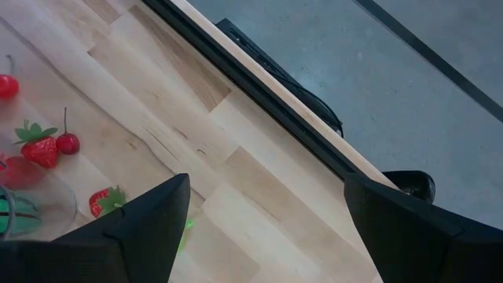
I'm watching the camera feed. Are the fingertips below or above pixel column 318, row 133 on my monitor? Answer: The fingertips appear below pixel column 318, row 133 in the picture.
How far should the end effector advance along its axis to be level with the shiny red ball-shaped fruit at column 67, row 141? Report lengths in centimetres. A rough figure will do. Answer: That'd be 16 centimetres.
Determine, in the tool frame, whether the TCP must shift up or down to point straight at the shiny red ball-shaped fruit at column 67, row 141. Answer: Move the gripper down.
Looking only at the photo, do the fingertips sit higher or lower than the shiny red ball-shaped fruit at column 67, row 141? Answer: In the photo, the fingertips appear lower than the shiny red ball-shaped fruit at column 67, row 141.
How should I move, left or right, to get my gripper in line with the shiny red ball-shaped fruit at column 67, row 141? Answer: Should be left.
